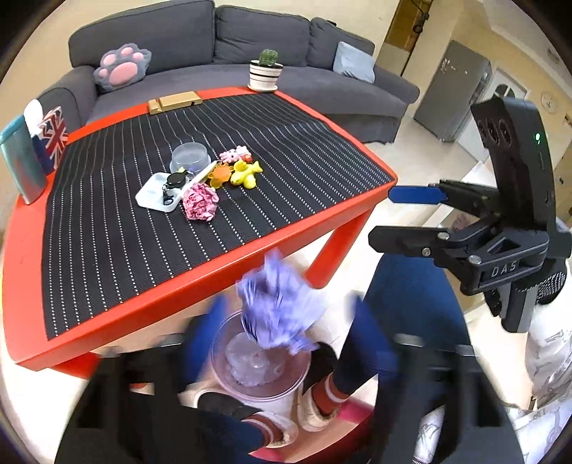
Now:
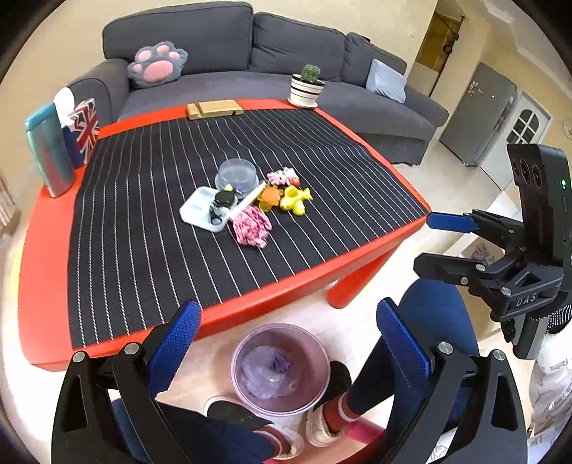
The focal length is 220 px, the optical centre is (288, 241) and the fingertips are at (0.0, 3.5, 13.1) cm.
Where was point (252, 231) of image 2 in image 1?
[199, 205]
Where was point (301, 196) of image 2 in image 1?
[251, 169]
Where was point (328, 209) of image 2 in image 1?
[282, 181]
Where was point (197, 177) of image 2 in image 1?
[154, 165]
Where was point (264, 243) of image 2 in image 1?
[212, 216]
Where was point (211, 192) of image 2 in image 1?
[164, 176]
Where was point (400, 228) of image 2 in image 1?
[361, 194]
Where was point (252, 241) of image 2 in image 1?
[200, 215]
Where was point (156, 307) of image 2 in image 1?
[115, 289]
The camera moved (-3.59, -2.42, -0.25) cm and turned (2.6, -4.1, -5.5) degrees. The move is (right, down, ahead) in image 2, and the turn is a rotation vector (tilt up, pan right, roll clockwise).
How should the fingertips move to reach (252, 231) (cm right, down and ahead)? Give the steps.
Match in image 1: (199, 205)
Lens distortion: too large to triangulate
Estimated depth ≈ 22.3 cm
Right of the camera = (x - centre x) * depth / focal length = (252 - 288) * 22.3 / 220 = -3.6 cm
Down from the camera = (y - centre y) * depth / focal length = (231 - 241) * 22.3 / 220 = -1.0 cm
Offset = (right, down, depth) - fingertips = (-3.6, -1.0, 22.3) - (0.0, 3.5, 13.1) = (-3.6, -4.5, 9.2) cm
Would the fingertips close on that exact spot? no
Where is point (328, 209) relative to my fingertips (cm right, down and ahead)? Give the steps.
Match in image 1: (282, 181)
Lens distortion: small
Without the rotation = (282, 181) rotated by (-2.6, 4.1, 5.5) degrees = (303, 192)
Shift in x = 303 - 328 = -25 px
Pixels from centre = 303 - 288 = 15 px
Depth = (focal length * move right - pixels from centre * move ahead) / shift = (220 * (-3.59) - 15 * (-0.25)) / (-25) = (-789.8 - (-3.75)) / (-25) = -786.05 / (-25) = 31.4 cm
Right of the camera ≈ 5.8 cm
Down from the camera ≈ -4.7 cm
Offset = (right, down, depth) - fingertips = (5.8, -4.7, 31.4) - (0.0, 3.5, 13.1) = (5.8, -8.2, 18.3) cm
Would the fingertips close on that exact spot? no
